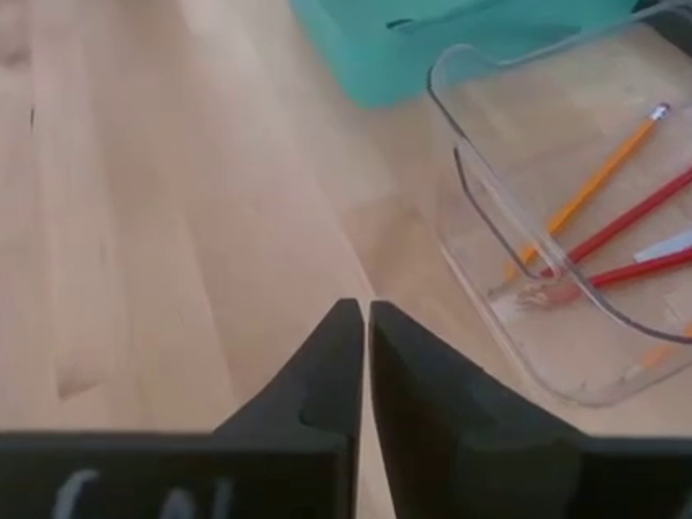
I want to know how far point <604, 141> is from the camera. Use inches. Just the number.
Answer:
13.9
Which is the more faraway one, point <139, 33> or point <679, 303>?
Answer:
point <139, 33>
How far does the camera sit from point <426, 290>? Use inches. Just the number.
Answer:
11.9
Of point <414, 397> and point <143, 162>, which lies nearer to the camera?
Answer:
point <414, 397>
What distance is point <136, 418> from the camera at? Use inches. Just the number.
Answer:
10.7
